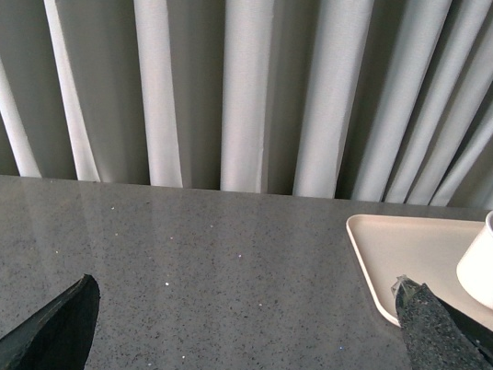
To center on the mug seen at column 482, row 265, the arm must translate right.
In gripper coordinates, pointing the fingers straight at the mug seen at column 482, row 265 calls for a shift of 284 mm right and 177 mm down.
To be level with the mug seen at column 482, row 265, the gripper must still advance 233 mm.
